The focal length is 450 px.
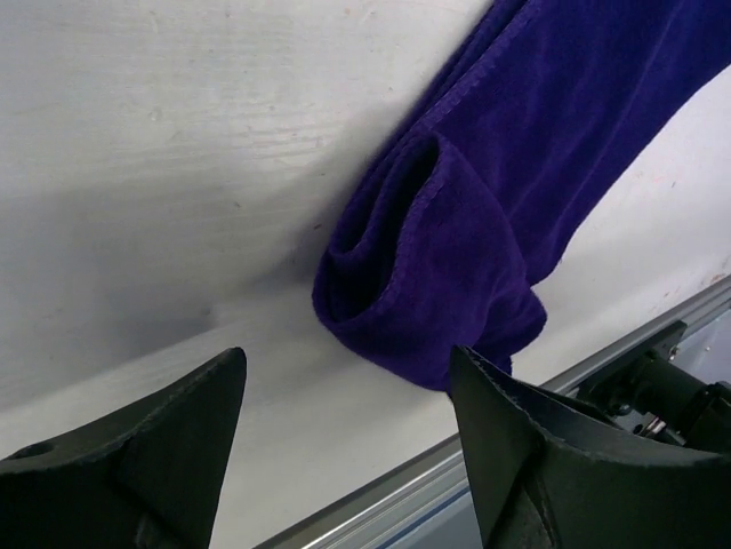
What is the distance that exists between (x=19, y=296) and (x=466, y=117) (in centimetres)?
15.4

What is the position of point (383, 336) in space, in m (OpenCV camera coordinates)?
(0.004, 0.021, 0.163)

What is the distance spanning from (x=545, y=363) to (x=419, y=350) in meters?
0.221

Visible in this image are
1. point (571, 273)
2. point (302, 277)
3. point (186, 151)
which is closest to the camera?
point (186, 151)

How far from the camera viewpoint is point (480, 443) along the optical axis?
0.112 meters

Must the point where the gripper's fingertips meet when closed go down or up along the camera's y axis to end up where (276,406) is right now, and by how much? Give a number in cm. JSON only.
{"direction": "down", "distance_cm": 3.3}

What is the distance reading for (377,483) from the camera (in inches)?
11.40

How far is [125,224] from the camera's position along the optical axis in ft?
0.418

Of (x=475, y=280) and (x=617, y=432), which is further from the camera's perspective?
(x=475, y=280)

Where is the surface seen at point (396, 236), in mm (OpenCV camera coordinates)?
(9, -15, 162)

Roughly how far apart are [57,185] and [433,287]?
0.121 meters

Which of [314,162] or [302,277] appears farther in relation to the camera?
[302,277]

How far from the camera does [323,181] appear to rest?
158 millimetres

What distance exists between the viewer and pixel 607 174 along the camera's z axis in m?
0.242

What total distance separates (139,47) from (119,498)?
0.334 feet

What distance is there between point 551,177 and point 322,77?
123mm

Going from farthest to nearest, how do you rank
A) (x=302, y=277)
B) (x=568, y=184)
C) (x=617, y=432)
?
(x=568, y=184) → (x=302, y=277) → (x=617, y=432)

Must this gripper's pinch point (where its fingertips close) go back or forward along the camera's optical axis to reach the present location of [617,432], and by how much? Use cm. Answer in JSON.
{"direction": "back", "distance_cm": 7.0}

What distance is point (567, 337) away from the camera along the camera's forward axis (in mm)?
356

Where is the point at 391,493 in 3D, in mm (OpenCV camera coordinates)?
(12, 144, 298)

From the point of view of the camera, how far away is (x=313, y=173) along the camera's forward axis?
0.154 m

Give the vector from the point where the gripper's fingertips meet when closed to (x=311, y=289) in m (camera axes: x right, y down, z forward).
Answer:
(-0.017, -0.020, 0.031)

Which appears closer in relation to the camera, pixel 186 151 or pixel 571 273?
pixel 186 151

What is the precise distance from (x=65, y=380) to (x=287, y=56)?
0.397 feet

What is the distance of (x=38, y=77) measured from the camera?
102 mm

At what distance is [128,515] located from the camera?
0.075m

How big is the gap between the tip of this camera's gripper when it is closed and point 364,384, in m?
0.088
